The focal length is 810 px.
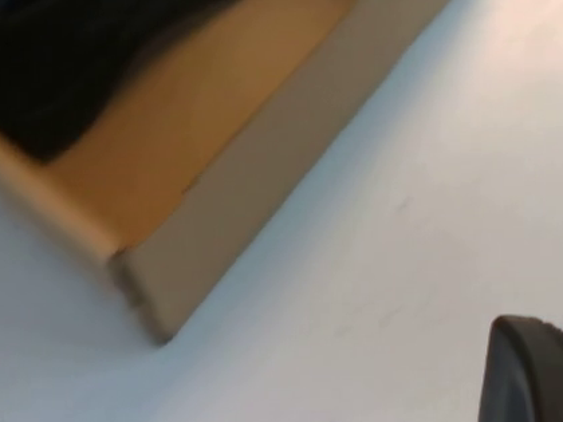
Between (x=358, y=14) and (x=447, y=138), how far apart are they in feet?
0.42

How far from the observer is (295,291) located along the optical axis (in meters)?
0.42

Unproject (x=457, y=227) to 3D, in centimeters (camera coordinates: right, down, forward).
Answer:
(9.1, 0.8, 42.9)

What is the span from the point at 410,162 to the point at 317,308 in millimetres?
96

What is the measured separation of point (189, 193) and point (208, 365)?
13.0 centimetres

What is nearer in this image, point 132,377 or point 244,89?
point 132,377

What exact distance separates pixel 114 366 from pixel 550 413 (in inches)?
13.59

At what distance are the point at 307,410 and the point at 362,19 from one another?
186mm

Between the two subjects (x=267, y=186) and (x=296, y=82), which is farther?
(x=267, y=186)

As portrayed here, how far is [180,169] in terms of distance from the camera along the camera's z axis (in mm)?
444

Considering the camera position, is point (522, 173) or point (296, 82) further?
point (522, 173)

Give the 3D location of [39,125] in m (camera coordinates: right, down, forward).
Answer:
(-0.132, -0.047, 0.440)

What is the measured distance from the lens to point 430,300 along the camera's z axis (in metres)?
0.41

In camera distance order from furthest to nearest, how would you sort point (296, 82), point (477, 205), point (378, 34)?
point (477, 205)
point (378, 34)
point (296, 82)

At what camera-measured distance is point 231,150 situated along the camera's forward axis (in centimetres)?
31.5

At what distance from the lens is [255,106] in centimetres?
45.7

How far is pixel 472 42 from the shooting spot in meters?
0.47

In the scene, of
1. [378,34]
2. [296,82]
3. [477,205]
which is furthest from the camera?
[477,205]

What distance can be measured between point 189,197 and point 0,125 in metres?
0.18

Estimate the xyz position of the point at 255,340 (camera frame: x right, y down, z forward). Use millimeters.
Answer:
(-13, 66, 411)

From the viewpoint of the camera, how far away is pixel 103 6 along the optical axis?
1.379ft

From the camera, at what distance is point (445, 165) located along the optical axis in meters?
0.44

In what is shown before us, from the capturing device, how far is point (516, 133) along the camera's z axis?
0.45m
